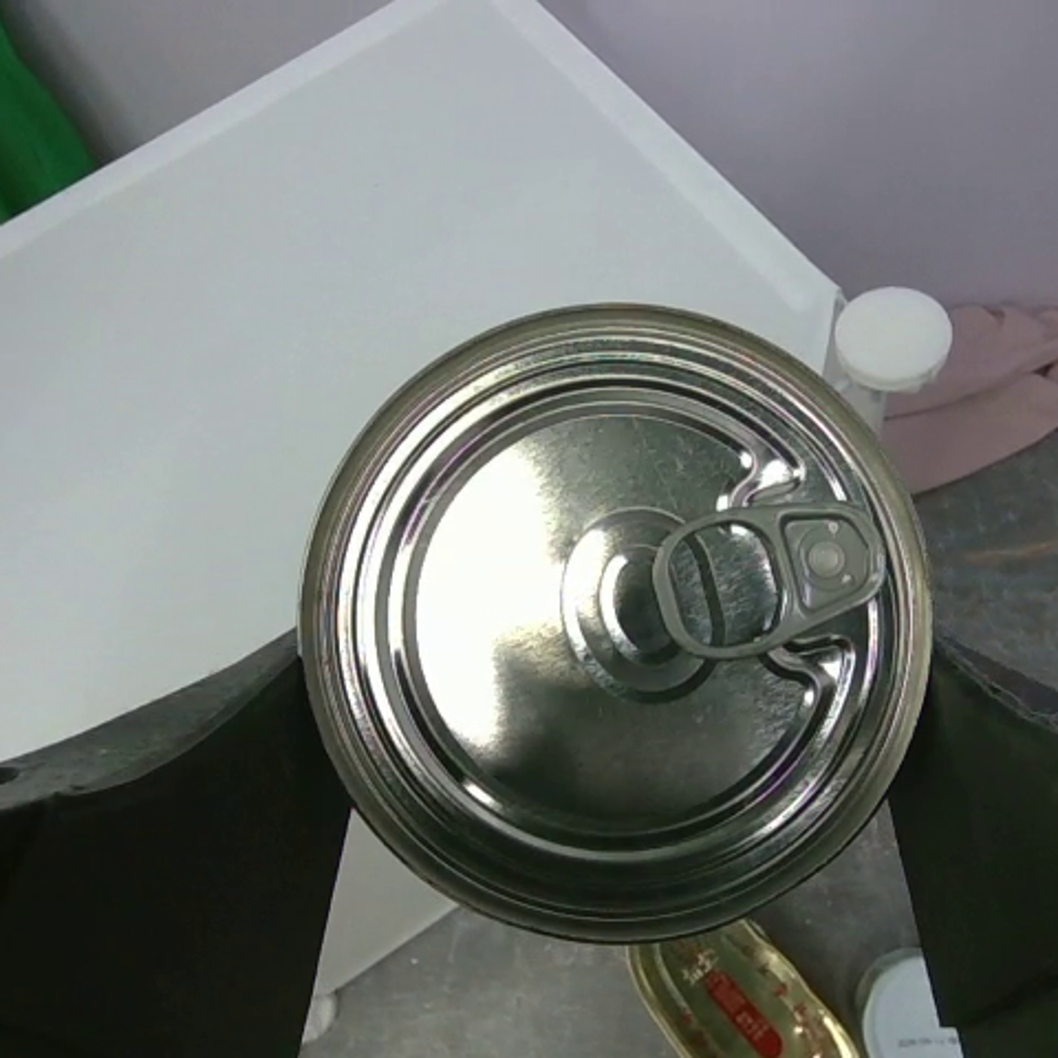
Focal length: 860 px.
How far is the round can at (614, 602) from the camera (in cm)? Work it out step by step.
True span: about 8.3 cm
Endpoints: (614, 307), (614, 940)
Apparent span = 940 - 307 = 633 px
Depth = focal length * true span / apparent span = 860 * 8.3 / 633 = 11.3 cm
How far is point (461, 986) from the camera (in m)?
0.51
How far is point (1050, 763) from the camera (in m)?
0.08
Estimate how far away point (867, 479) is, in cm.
11.7
